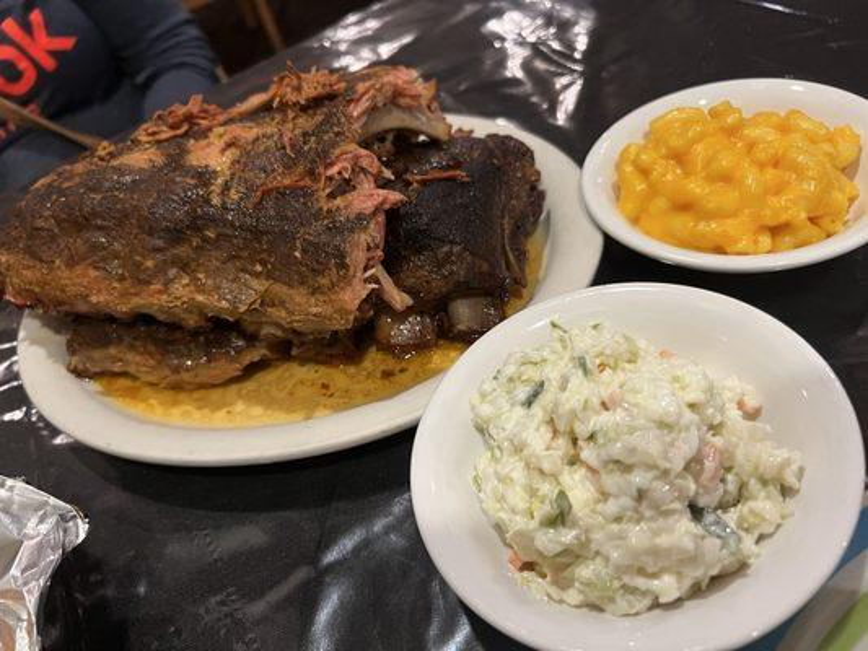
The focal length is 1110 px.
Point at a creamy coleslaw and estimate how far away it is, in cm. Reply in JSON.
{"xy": [624, 469], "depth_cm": 37.0}
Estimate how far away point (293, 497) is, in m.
0.484
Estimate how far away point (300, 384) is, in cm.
51.8
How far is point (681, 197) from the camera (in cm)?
48.9
